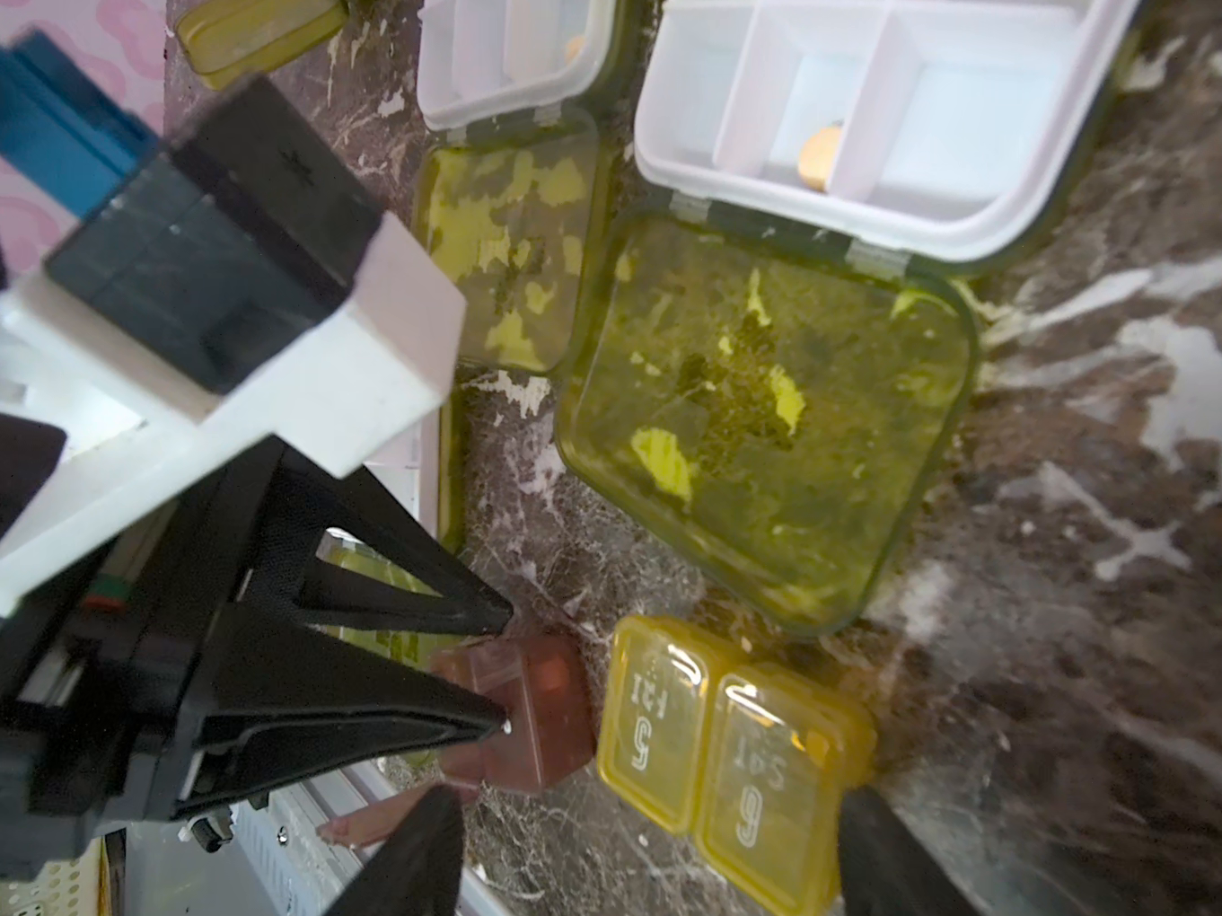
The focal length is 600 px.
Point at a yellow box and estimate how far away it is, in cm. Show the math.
Location: (671, 661)
Edge pixels: (629, 801), (686, 624)
Apparent span = sqrt((686 - 629)^2 + (801 - 624)^2) = 186 px
Real span ≈ 4.2 cm
Distance = focal length * real span / apparent span = 600 * 4.2 / 186 = 13.5 cm
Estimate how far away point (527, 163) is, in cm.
19.7
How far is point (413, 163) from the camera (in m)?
0.248
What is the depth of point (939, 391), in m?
0.118
